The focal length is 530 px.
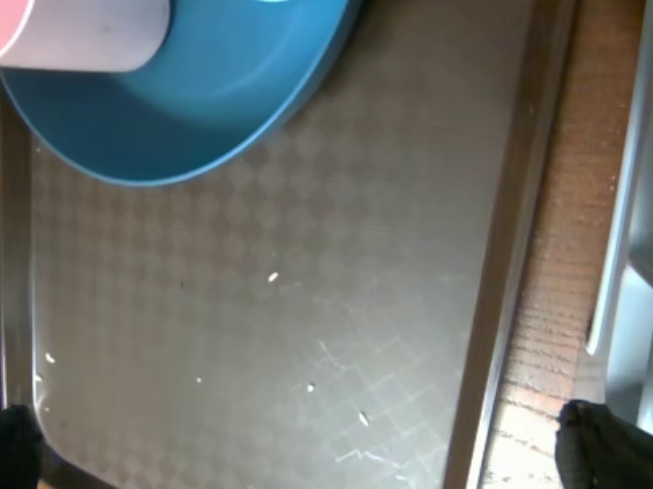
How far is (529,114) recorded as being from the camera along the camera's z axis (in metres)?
0.20

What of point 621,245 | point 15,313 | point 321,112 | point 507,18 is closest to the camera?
point 621,245

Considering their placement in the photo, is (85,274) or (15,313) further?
(15,313)

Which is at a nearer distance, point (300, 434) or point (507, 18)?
point (507, 18)

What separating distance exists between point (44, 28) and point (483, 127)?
170mm

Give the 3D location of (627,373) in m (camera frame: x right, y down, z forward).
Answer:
(0.079, 0.034, 0.144)

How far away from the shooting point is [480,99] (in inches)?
8.11

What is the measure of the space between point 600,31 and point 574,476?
0.512 ft

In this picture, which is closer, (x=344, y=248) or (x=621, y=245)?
(x=621, y=245)

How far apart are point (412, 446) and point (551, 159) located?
134 mm

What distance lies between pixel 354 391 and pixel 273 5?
0.18 meters

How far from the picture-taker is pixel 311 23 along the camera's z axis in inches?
8.78

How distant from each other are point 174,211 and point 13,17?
0.370 ft

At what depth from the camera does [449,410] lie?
0.742ft

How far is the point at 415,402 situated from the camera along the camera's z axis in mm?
232

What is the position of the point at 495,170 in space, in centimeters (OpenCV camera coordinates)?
(6.4, -2.8, 20.6)

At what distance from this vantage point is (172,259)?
0.911 ft

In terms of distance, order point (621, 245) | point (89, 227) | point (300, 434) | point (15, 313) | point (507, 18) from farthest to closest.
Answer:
point (15, 313) → point (89, 227) → point (300, 434) → point (507, 18) → point (621, 245)

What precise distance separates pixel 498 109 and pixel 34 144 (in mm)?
266

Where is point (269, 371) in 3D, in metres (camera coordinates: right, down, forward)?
(-0.029, 0.064, 0.261)

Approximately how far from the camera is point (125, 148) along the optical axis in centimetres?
24.3

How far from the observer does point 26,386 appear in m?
0.34

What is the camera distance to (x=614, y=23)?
18.5cm
